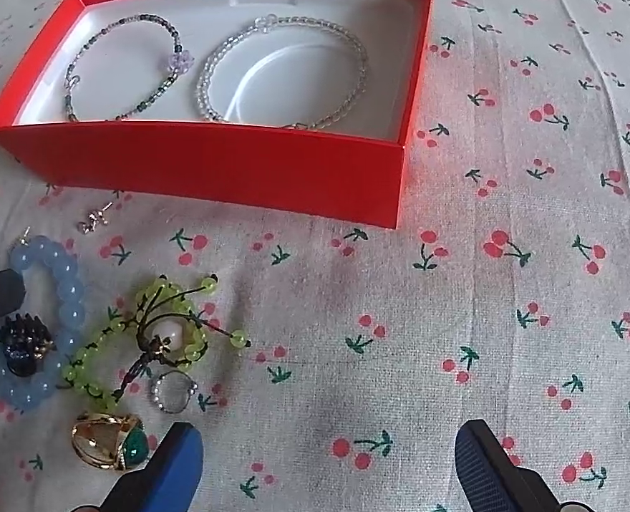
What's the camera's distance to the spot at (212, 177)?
15.7 centimeters
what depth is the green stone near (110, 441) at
12.9 centimeters
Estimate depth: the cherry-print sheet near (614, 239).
15.0 centimeters
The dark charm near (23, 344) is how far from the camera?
15.5 centimeters
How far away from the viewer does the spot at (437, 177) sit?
17.1 centimeters
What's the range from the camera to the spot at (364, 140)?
11.7 centimeters
